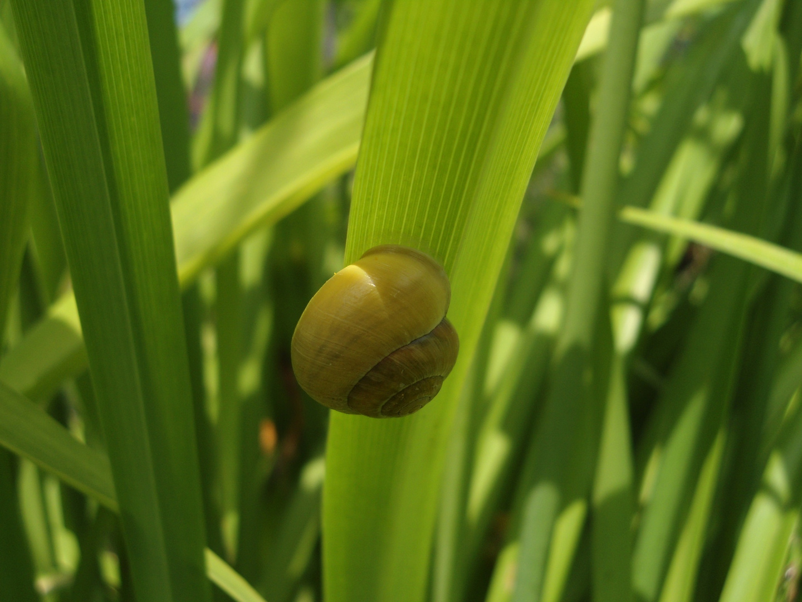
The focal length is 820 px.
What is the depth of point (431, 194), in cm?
7.5
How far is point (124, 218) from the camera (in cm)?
9.1
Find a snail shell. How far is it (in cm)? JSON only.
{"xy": [377, 335], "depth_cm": 8.6}
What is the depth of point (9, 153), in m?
0.104
